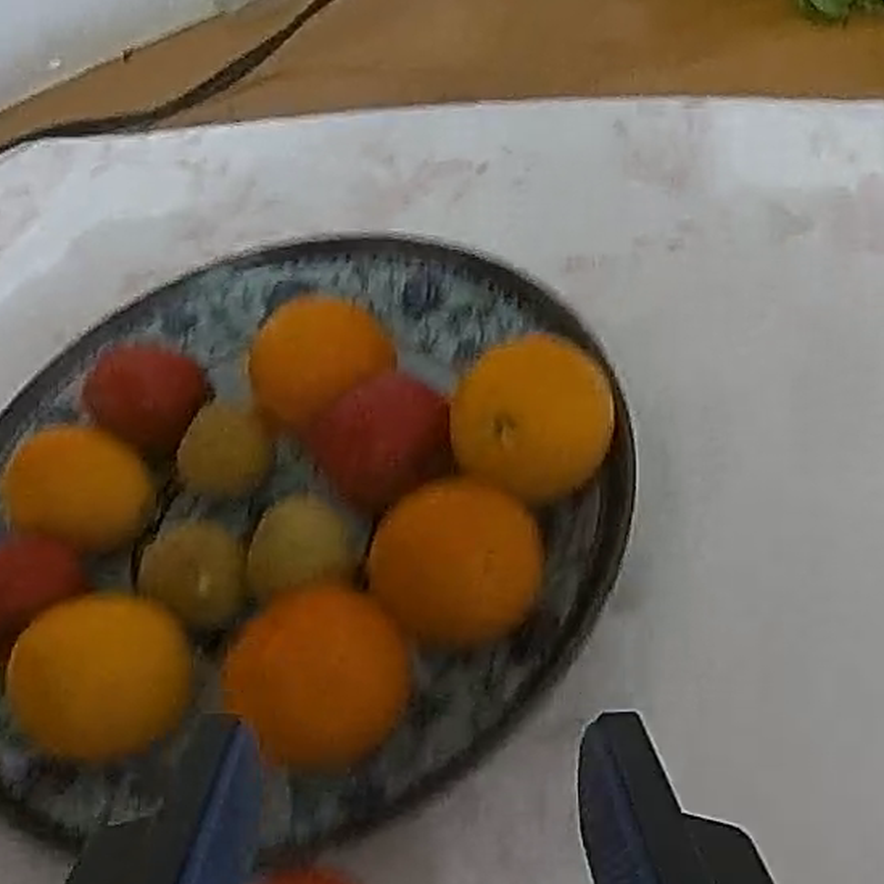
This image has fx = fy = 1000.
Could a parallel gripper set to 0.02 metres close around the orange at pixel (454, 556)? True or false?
false
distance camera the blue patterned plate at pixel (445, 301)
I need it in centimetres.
roughly 25.3 centimetres
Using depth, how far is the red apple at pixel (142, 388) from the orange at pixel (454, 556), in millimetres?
roughly 99 millimetres
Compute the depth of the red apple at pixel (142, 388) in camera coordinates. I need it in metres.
roughly 0.234 metres
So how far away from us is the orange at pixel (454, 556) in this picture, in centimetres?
roughly 17.9 centimetres
